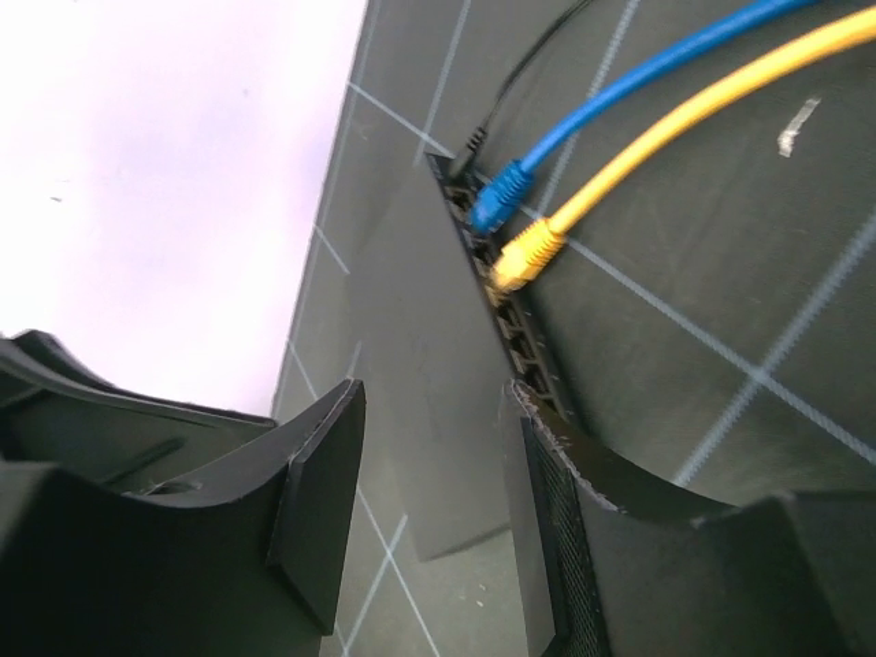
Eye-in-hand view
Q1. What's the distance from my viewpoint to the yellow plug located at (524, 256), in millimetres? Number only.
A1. 199

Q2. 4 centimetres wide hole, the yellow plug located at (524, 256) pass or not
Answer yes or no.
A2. Yes

